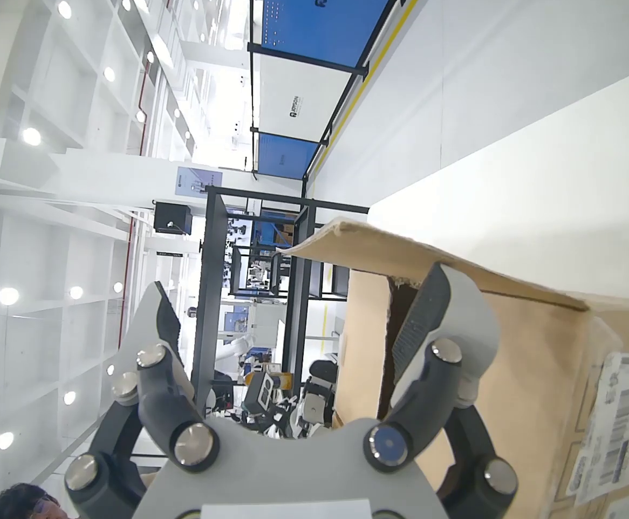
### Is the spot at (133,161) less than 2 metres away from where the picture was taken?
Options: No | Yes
No

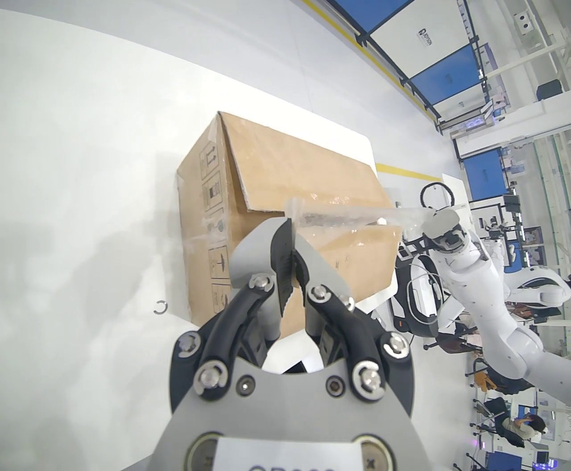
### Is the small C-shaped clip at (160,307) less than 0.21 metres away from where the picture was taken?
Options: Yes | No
No

